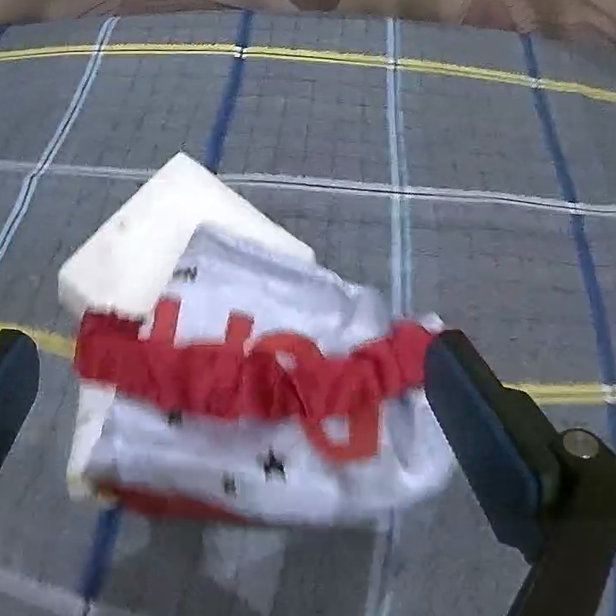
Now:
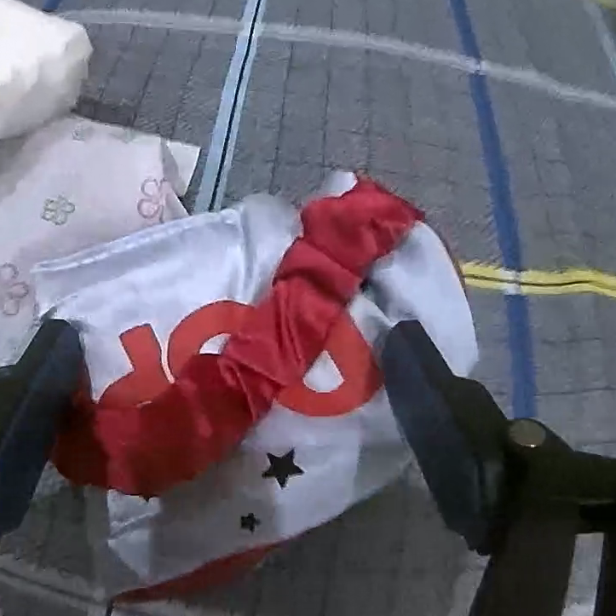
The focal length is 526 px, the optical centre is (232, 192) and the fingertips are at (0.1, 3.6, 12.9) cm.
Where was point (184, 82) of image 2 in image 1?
[357, 250]
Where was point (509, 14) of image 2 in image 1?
[591, 143]
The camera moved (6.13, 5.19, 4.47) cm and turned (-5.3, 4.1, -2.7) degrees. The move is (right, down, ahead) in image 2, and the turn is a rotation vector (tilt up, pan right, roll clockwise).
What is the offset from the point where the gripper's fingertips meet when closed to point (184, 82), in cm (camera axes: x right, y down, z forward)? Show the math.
In image 1: (357, 250)
Lens distortion: small
Without the rotation = (357, 250) rotated by (5.3, -4.1, 2.7) degrees = (316, 205)
Shift in x = 316 − 184 = 132 px
Pixels from centre = 316 − 232 = 84 px
Depth = (focal length × move right − pixels from centre × move ahead) ÷ shift = (526 × 6.13 − 84 × 4.47) ÷ 132 = (3224.38 − 375.48) ÷ 132 = 2848.9 ÷ 132 = 21.6 cm
Right of the camera = (x − centre x) × depth ÷ focal length = (184 − 232) × 21.6 ÷ 526 = -2.0 cm
Down from the camera = (y − centre y) × depth ÷ focal length = (82 − 192) × 21.6 ÷ 526 = -4.5 cm
From the fingertips = (right, down, depth) − fingertips = (-2.0, -4.5, 21.6) − (0.1, 3.6, 12.9) = (-2.1, -8.1, 8.7) cm
Between the fingers? no
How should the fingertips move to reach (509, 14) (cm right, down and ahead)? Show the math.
In image 1: (591, 143)
Lens distortion: too large to triangulate
Estimated depth ≈ 24.9 cm
Right of the camera ≈ 15.2 cm
Down from the camera ≈ -9.8 cm
From the fingertips = (right, down, depth) − fingertips = (15.2, -9.8, 24.9) − (0.1, 3.6, 12.9) = (15.1, -13.4, 12.0) cm
Between the fingers? no
